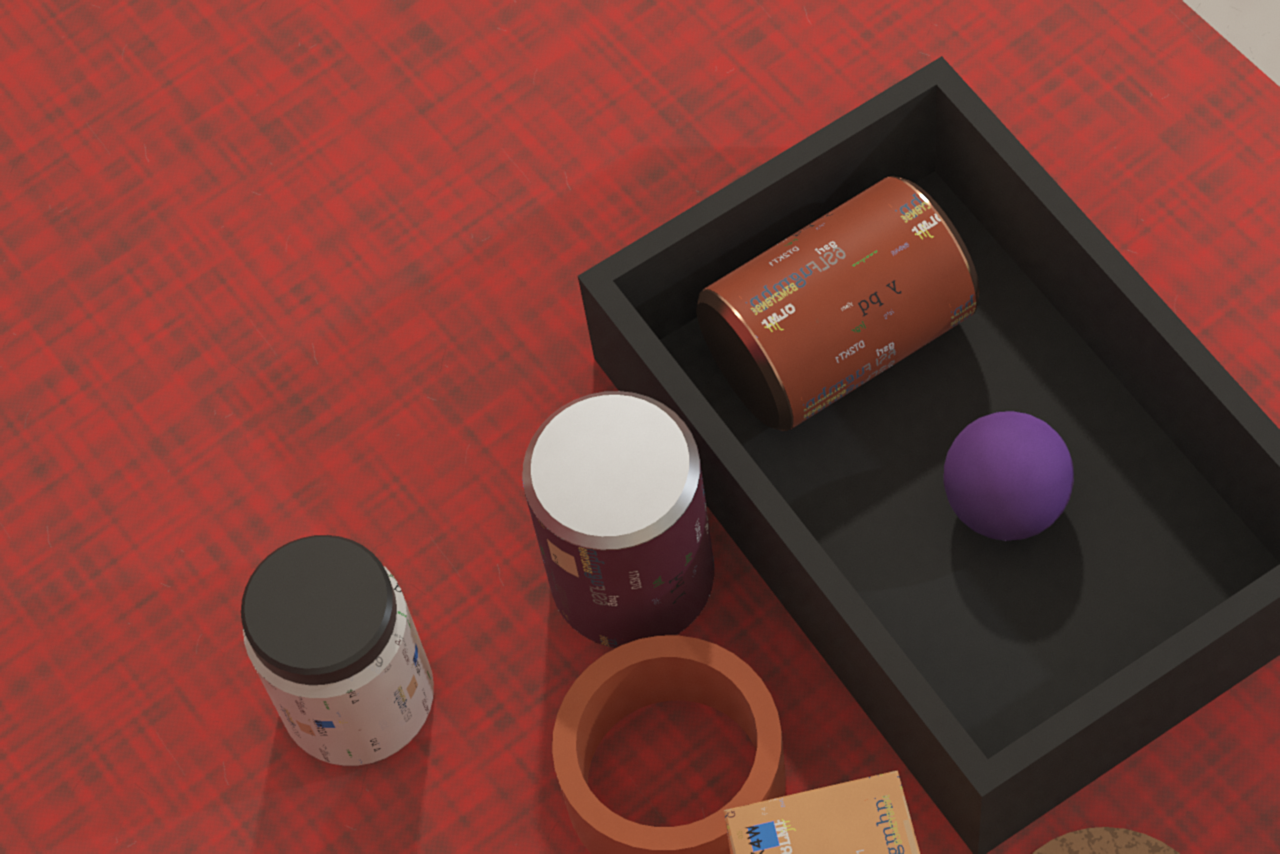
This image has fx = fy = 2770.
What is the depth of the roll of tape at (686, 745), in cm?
116.1
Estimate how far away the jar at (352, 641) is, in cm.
114.6
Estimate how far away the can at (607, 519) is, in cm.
115.0
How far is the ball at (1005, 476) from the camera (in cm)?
120.2
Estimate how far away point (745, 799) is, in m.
1.138
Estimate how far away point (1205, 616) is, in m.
1.130
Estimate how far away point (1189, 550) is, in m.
1.223
